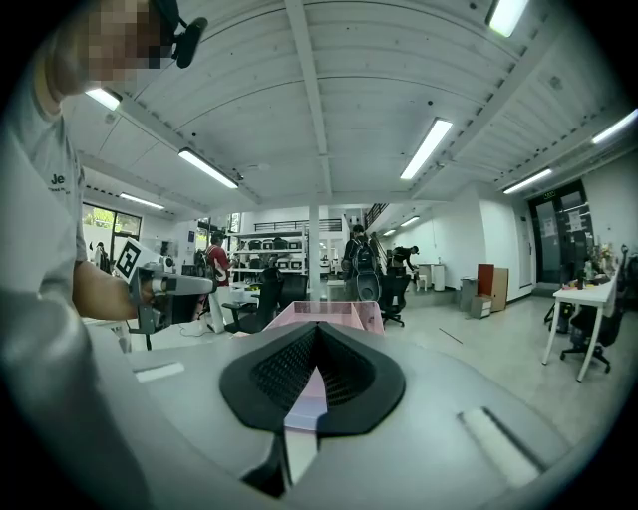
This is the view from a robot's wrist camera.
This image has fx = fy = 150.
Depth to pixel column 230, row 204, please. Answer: Approximately 400.6 cm
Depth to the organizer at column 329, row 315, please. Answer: Approximately 54.3 cm
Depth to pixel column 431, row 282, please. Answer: Approximately 398.9 cm
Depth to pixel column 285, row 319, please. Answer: Approximately 46.2 cm
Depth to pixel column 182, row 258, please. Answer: Approximately 478.0 cm
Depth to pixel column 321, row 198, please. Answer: Approximately 369.7 cm
